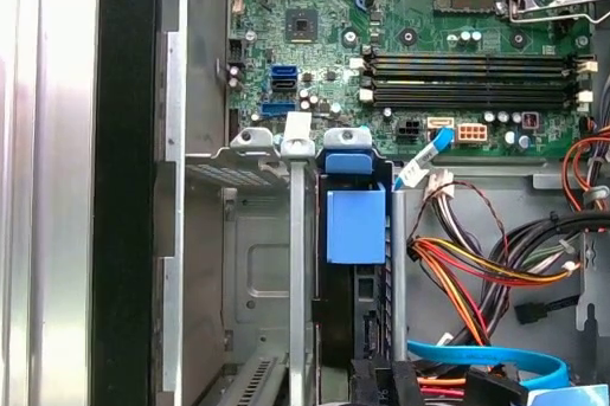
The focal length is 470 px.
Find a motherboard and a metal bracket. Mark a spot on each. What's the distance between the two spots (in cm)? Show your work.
Motherboard: pixel (370, 24), depth ≈ 31.5 cm
Metal bracket: pixel (520, 4), depth ≈ 31.3 cm
Gap across the image ≈ 10.2 cm
Depth gap = 31.5 − 31.3 = 0.2 cm
Straight-line distance = √(gap across the image² + depth gap²) = √(10.2² + 0.2²) = 10.2 cm
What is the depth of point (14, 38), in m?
0.325
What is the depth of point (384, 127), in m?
0.311
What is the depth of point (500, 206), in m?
0.322
